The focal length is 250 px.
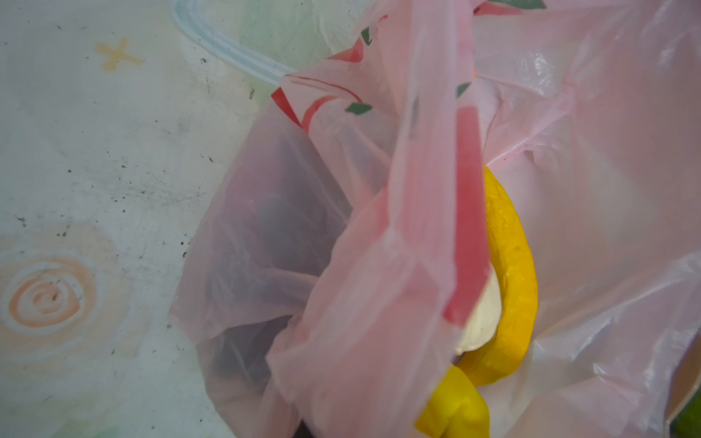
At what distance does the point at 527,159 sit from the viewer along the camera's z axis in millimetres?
209

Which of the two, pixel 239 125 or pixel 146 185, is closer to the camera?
pixel 146 185

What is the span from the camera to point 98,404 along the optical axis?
0.392ft

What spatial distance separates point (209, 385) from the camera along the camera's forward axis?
129mm

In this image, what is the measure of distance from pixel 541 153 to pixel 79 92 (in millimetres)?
325

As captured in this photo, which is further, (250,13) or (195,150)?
(250,13)

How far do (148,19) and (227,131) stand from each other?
0.291 ft

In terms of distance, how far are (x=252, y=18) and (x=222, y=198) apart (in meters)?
0.14

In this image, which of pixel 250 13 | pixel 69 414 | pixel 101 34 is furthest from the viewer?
pixel 250 13

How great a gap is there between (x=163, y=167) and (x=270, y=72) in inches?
3.78

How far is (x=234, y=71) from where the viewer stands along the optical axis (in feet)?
0.57

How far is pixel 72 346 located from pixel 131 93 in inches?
5.28

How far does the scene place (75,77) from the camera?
5.73 inches

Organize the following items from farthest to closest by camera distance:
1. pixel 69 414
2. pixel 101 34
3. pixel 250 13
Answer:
pixel 250 13 → pixel 101 34 → pixel 69 414

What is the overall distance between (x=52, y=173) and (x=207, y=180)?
75 mm

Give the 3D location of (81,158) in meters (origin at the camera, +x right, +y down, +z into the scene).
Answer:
(-0.147, -0.028, 0.138)

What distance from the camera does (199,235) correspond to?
5.61 inches

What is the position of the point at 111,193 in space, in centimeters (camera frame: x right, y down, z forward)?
(-13.0, -0.9, 13.9)

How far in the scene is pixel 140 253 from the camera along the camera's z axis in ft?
0.45

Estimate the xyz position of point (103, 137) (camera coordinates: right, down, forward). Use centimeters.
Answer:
(-13.9, -4.1, 14.3)

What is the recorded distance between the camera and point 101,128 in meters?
0.14

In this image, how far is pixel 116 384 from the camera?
12.3 centimetres

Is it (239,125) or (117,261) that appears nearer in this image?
(117,261)
